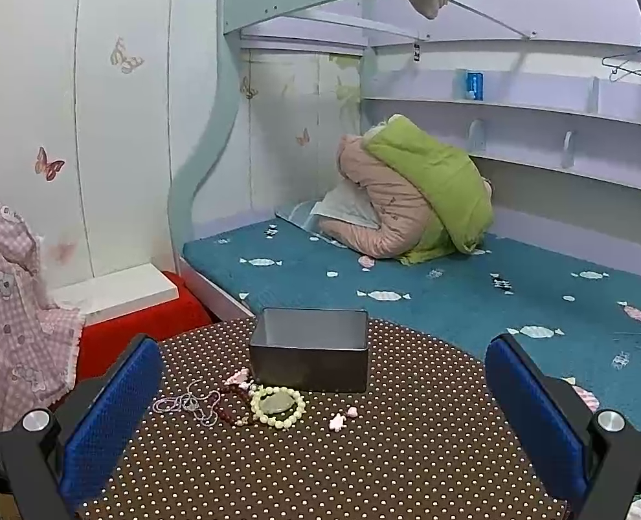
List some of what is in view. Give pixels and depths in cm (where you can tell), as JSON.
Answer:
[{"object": "brown dotted cloth", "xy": [311, 516], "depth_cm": 31.4}, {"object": "pale bead bracelet", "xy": [279, 406]}, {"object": "teal bunk bed", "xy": [454, 296], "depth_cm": 127.3}, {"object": "thin silvery chain", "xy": [185, 406]}, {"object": "dark open box", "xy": [309, 359], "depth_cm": 46.5}, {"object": "dark red bead string", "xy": [234, 403]}]

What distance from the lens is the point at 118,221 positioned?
1491 mm

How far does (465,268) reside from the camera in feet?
4.809

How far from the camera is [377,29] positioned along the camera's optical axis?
5.039ft

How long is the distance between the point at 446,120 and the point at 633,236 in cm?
103.5

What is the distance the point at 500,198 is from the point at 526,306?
723 mm

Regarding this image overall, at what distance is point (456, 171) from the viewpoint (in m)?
1.485

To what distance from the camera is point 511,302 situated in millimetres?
1206

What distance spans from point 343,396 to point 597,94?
1.525m

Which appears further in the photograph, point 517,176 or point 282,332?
point 517,176

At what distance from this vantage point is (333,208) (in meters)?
1.707

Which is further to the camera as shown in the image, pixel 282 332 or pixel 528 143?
pixel 528 143

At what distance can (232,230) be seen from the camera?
1851 mm

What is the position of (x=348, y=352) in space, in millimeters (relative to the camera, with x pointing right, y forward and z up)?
(32, 457, -108)

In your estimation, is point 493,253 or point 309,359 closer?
point 309,359

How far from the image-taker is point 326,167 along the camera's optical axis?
83.19 inches

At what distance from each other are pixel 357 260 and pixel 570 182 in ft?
3.197

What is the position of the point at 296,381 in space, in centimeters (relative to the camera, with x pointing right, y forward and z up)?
(-2.9, 48.0, -15.1)
